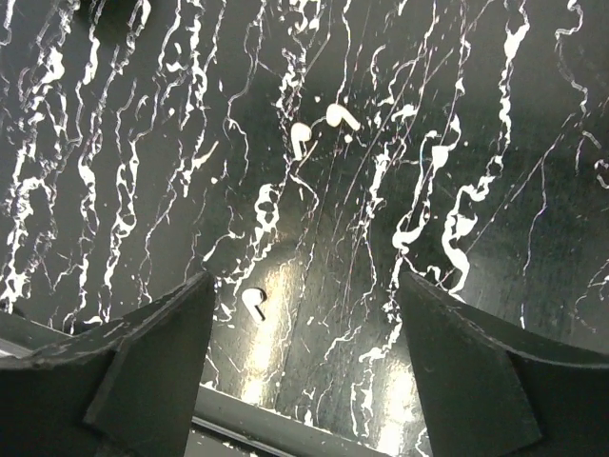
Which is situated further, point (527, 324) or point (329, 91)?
point (329, 91)

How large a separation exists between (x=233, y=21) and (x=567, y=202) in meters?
0.346

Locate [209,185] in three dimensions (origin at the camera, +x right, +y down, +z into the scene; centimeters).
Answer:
(-9.7, -4.7, 36.8)

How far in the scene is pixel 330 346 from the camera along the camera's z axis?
327 mm

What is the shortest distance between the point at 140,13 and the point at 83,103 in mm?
118

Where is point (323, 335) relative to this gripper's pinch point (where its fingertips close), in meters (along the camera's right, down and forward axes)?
(0.015, 0.072, 0.181)

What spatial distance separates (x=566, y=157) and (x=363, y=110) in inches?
6.55

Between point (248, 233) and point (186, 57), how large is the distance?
0.651 feet

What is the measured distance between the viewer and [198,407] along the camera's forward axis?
0.359m

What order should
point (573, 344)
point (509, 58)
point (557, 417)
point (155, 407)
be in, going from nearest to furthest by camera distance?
point (557, 417) → point (155, 407) → point (573, 344) → point (509, 58)

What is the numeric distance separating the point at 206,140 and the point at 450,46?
9.43 inches

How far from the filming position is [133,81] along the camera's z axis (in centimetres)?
40.0

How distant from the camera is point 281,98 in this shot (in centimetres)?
35.4

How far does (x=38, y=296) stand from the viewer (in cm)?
41.6

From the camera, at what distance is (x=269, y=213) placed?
35.0 centimetres

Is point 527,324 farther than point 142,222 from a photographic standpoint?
No

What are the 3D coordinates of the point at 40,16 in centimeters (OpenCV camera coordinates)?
(-32.0, -25.7, 44.0)

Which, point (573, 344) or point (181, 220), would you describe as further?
point (181, 220)

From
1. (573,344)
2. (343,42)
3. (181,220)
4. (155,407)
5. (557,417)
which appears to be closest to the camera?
(557,417)

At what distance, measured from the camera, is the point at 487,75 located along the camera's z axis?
307 millimetres

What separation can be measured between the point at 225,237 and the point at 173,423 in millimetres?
264

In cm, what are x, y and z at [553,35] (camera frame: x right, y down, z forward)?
(19.7, -15.8, 29.6)

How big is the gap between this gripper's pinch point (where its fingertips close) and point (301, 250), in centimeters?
19.1

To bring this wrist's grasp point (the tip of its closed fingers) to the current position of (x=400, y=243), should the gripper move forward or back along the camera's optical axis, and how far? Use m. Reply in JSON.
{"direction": "forward", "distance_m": 0.168}

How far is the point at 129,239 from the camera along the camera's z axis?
0.389m

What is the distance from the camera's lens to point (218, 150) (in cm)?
36.8

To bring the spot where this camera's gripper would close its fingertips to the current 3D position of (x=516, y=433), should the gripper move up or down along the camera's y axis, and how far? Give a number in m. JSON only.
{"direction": "down", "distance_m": 0.016}
